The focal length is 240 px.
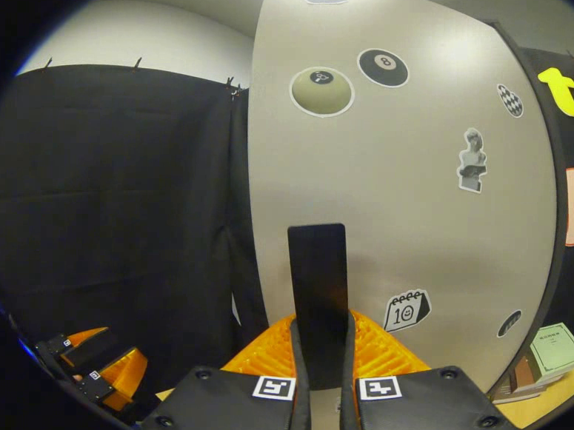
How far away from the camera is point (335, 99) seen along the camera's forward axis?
0.569 ft

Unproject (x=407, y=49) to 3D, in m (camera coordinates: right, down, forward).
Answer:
(0.117, -0.202, 0.167)

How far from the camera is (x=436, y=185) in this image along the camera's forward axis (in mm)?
168

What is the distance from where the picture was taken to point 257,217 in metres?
0.168

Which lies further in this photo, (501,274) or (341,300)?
(501,274)

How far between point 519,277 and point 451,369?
0.747ft

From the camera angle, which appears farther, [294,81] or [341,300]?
[294,81]

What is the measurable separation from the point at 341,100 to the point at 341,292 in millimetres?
167

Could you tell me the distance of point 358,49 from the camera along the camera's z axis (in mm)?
172

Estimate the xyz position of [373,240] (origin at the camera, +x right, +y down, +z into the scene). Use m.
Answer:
(0.066, 0.022, 0.172)

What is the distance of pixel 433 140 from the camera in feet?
0.553

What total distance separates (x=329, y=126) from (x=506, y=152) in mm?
199

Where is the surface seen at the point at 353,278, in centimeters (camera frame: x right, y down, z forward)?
(5.1, 5.7, 17.3)

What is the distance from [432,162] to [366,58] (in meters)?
0.132

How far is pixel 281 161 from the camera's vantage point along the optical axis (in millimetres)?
173

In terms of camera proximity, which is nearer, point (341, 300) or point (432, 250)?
point (341, 300)

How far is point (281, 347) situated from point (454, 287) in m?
0.171

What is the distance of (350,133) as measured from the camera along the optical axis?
0.174 metres

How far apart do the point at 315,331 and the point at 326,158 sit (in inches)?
5.43

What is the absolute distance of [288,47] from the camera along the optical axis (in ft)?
0.558

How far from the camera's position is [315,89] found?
0.173m
